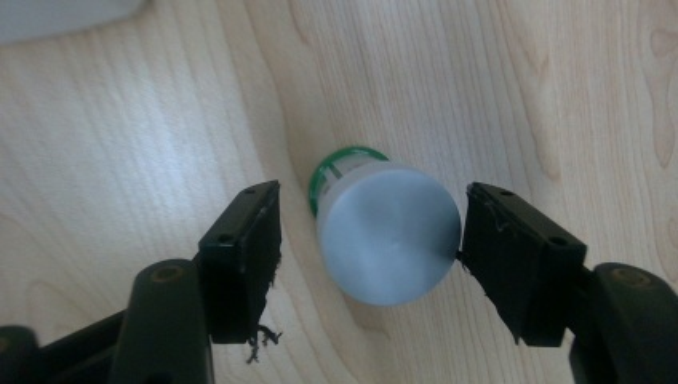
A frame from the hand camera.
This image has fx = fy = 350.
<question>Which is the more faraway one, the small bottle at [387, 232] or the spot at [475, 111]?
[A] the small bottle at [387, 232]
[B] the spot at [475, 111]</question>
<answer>B</answer>
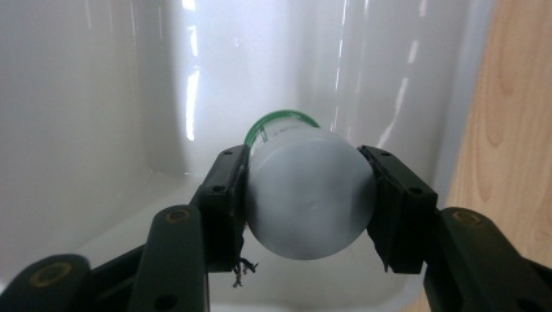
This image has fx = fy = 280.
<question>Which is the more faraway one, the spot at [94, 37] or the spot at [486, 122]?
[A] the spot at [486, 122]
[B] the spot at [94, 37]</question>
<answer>A</answer>
